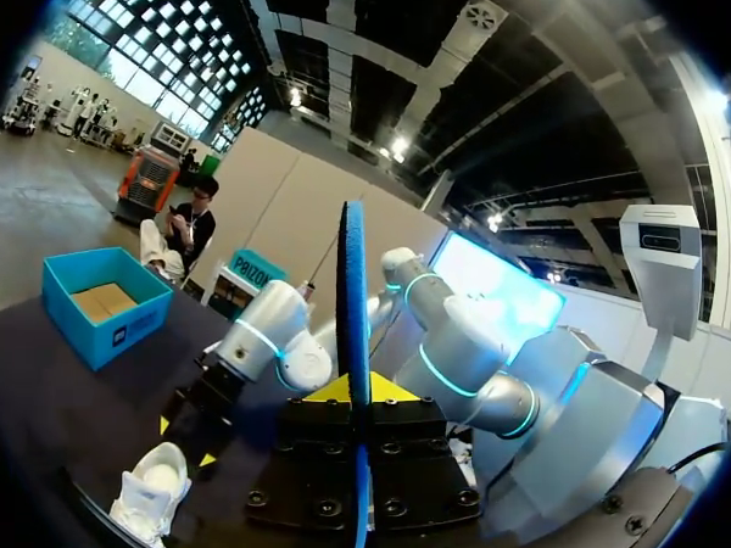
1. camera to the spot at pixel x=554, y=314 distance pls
145.8 centimeters
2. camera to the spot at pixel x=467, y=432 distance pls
212.7 centimeters
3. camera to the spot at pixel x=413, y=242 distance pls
216.8 centimeters
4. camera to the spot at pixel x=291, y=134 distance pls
657.3 centimeters
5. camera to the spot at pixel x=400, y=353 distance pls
222.6 centimeters
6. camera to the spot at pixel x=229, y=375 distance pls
36.6 centimeters
